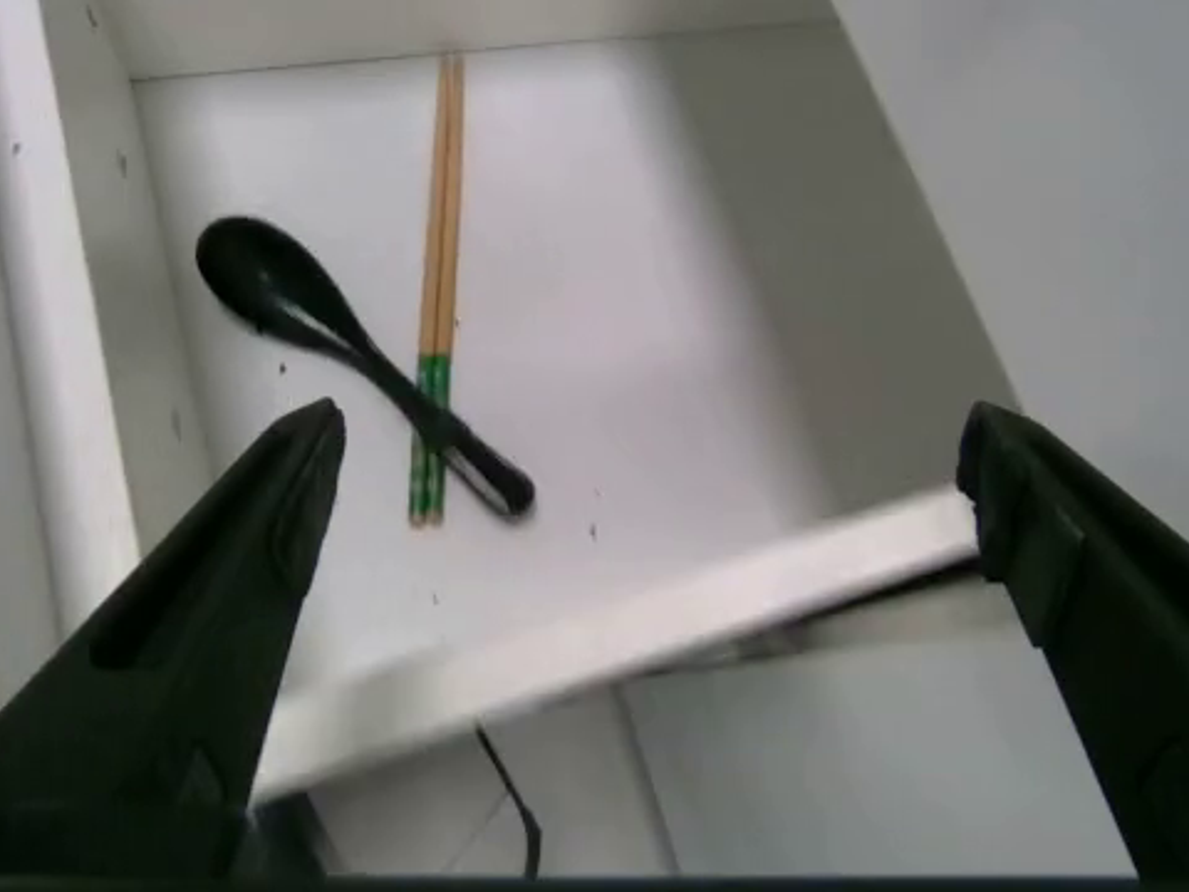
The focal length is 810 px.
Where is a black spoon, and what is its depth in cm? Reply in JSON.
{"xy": [266, 276], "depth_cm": 33.3}
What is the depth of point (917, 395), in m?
0.37
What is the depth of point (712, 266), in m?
0.38
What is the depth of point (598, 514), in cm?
34.1
